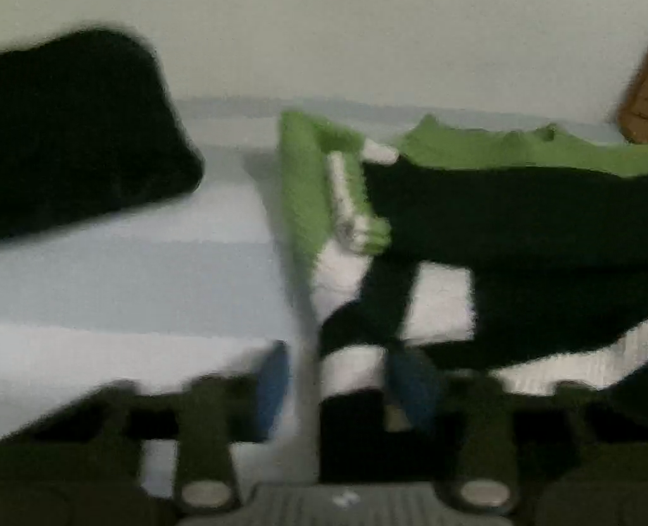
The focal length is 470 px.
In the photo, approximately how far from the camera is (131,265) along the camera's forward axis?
0.739ft

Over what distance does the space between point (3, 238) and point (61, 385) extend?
109mm

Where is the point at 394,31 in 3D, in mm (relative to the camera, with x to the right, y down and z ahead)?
(62, -208, 383)

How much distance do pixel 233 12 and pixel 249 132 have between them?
4.78 inches

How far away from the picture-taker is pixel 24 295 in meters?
0.202

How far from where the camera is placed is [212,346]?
18.7cm

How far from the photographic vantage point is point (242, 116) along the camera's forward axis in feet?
1.252

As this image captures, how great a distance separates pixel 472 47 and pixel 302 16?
0.529 feet

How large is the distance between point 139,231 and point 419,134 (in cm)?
19.8

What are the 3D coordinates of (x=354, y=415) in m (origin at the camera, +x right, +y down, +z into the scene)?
(0.009, 0.048, 0.142)

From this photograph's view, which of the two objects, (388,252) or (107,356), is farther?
(388,252)

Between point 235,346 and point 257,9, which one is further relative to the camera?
point 257,9

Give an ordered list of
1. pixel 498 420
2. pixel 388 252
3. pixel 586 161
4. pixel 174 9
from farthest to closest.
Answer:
pixel 174 9 > pixel 586 161 > pixel 388 252 > pixel 498 420

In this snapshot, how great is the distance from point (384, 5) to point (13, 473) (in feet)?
1.371

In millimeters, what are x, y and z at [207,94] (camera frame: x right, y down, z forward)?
(-112, -158, 417)

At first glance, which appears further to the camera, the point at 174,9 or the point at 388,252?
the point at 174,9

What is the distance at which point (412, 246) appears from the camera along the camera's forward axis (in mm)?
205

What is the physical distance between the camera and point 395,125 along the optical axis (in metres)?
0.382

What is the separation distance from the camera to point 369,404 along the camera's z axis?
0.144m

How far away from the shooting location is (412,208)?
22.3 centimetres

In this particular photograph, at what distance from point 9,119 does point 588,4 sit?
0.499 meters

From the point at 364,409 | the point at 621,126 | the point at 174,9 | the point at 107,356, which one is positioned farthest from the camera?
the point at 621,126

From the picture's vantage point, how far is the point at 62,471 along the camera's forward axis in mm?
60
